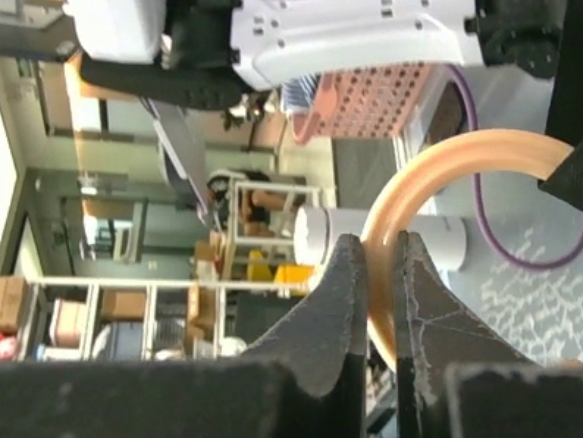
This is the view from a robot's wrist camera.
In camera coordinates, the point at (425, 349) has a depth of 80 millimetres.
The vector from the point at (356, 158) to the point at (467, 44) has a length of 3957 millimetres.
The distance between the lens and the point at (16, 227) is 4983 millimetres.
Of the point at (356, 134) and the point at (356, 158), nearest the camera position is the point at (356, 134).
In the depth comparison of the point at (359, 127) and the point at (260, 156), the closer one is the point at (359, 127).
